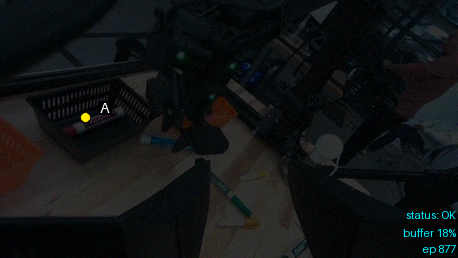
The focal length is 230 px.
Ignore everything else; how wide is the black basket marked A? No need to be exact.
15 centimeters

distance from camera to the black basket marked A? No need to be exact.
39 centimeters

